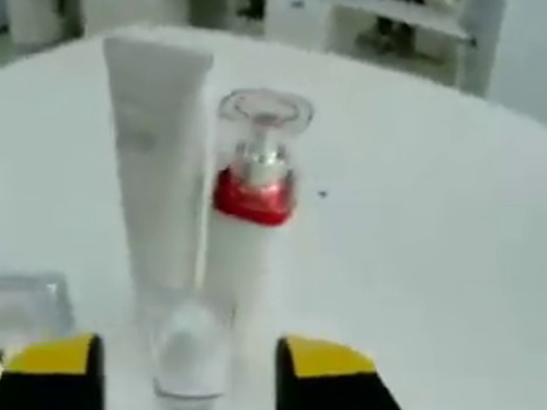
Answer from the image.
Between the surface at [2, 291] and the red-collared bottle at [255, 189], the one that comes first in depth is the red-collared bottle at [255, 189].
The tall tube at [158, 161] is at a depth of 172 mm.
The red-collared bottle at [255, 189] and the surface at [2, 291] are 188 mm apart.
The surface at [108, 387] has a depth from the camera of 210 mm.
In this photo, of the surface at [96, 385] and the surface at [213, 41], the more distant one is the surface at [213, 41].
Looking through the camera, the surface at [302, 368] is about 94 mm away.
When the surface at [390, 255] and the surface at [154, 63] are compared by distance to the camera, the closer is the surface at [154, 63].
The segment joining the surface at [96, 385] and the tall tube at [158, 161] has a length of 114 mm.
